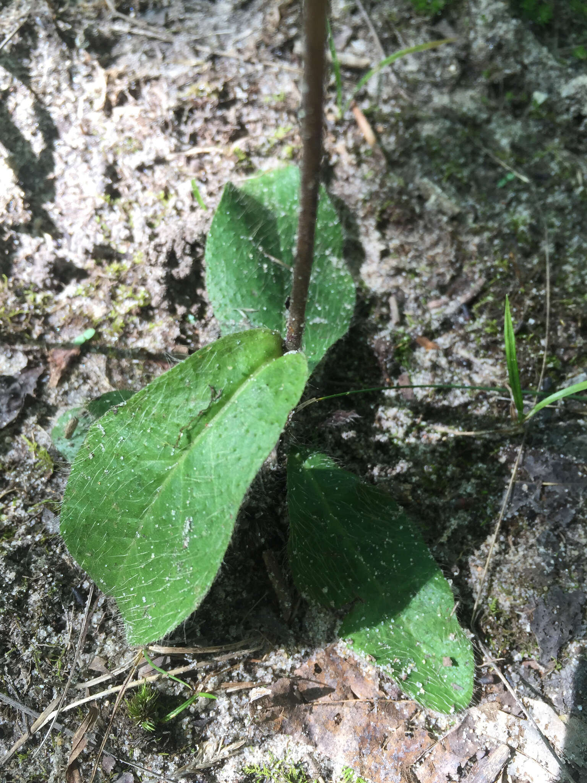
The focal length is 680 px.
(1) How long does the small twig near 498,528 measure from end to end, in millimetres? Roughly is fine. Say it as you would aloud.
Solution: fifty-four millimetres
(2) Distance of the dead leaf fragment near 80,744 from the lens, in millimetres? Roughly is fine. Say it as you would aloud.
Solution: one hundred fifty-eight millimetres
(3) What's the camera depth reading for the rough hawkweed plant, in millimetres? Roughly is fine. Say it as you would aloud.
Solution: one hundred forty-eight millimetres
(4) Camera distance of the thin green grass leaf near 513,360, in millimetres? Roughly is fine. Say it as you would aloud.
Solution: one hundred seventy-seven millimetres
